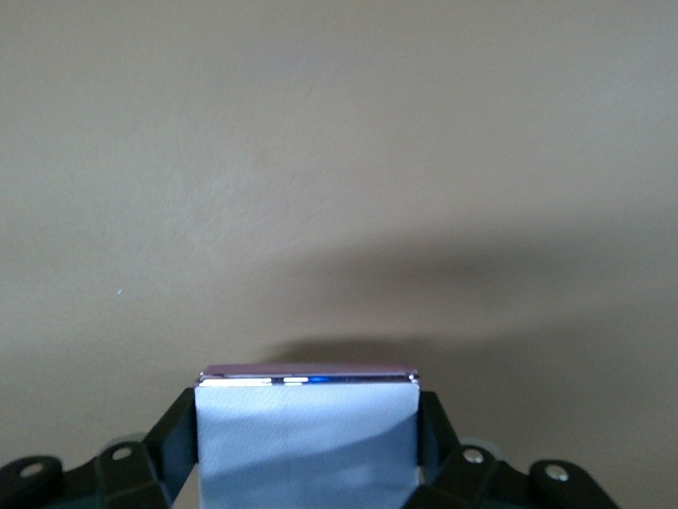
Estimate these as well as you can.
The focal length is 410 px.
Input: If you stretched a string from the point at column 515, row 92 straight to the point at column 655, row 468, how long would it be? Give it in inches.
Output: 7.6 in.
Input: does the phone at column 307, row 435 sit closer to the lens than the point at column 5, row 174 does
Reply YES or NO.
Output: YES.
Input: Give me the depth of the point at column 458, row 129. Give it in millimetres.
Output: 191 mm.
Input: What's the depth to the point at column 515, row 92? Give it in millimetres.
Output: 189 mm.
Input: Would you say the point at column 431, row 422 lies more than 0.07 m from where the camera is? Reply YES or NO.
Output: YES.
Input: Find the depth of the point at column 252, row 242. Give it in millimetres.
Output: 197 mm.
